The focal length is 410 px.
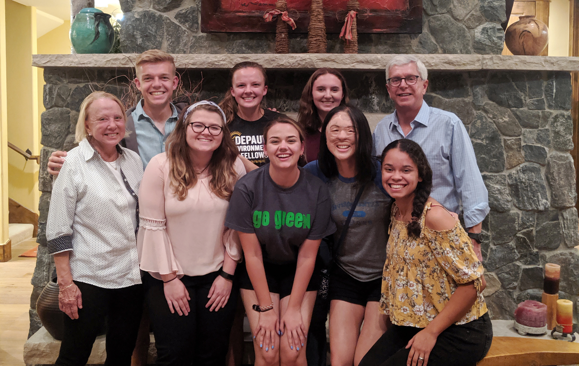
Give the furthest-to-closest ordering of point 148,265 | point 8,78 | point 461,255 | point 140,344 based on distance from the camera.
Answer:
point 8,78
point 140,344
point 148,265
point 461,255

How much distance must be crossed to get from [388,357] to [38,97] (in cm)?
578

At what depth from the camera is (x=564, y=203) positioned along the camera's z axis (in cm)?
295

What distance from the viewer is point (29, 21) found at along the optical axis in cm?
502

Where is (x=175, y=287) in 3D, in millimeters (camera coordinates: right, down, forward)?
(-485, 445, 1726)

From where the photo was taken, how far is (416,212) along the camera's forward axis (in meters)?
1.54

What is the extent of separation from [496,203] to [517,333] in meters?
0.89

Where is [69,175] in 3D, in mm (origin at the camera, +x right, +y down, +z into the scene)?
(-917, -31, 1695)

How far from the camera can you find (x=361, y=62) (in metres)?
2.71

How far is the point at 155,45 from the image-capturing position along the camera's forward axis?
2.92 metres

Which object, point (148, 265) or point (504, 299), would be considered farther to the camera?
point (504, 299)

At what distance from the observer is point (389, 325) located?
1737mm

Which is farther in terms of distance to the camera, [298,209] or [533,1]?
[533,1]

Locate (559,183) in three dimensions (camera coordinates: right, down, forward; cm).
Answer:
(195, 1, 294)

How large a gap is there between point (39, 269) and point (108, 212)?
1553mm

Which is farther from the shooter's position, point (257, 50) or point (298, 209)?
point (257, 50)

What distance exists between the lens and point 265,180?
5.76 feet

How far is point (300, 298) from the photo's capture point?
68.3 inches

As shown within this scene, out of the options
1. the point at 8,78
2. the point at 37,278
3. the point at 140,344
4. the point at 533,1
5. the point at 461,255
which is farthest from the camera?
the point at 8,78

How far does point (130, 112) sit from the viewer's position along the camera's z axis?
7.17 feet

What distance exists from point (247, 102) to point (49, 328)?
170 cm

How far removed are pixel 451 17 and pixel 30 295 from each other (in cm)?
386

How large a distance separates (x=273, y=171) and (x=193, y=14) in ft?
5.77
